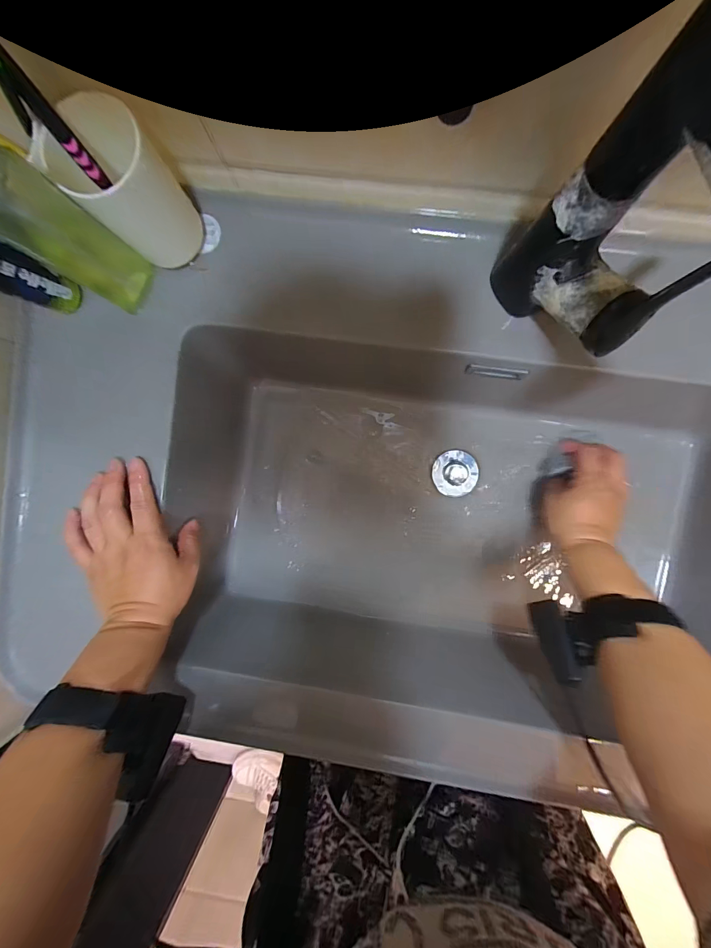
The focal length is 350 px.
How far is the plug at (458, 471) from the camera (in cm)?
45.2
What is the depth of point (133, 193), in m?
0.237
